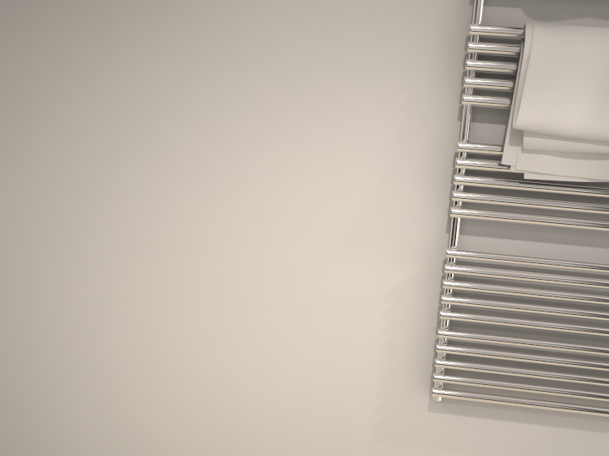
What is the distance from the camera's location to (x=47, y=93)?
1629 mm

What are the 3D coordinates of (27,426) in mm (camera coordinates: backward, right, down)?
(-1866, -676, 483)

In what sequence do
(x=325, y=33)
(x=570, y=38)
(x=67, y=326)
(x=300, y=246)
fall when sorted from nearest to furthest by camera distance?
(x=570, y=38) < (x=325, y=33) < (x=300, y=246) < (x=67, y=326)

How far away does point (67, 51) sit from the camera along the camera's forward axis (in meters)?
1.60

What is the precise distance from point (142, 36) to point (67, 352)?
0.77 metres

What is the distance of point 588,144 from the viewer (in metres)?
1.41

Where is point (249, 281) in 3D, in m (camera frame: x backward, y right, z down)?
(-1.68, -0.12, 0.12)

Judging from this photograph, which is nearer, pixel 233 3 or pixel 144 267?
pixel 233 3

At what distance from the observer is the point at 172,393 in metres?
1.79

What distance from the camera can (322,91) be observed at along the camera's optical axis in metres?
1.54

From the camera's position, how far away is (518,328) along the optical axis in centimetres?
162

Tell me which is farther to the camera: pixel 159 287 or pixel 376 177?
pixel 159 287

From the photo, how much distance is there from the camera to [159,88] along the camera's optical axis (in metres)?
1.59

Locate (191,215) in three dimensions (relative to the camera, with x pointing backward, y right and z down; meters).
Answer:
(-1.66, -0.25, -0.03)

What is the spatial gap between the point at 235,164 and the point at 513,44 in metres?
0.63

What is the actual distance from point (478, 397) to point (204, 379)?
0.63m

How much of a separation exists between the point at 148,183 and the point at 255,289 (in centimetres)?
34

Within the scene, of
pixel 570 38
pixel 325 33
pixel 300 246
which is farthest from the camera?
pixel 300 246

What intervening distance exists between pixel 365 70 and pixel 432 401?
76cm

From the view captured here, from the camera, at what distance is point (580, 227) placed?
150cm

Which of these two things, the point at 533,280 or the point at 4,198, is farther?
the point at 4,198

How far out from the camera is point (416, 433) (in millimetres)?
1724

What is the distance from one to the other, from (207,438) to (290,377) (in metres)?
0.26
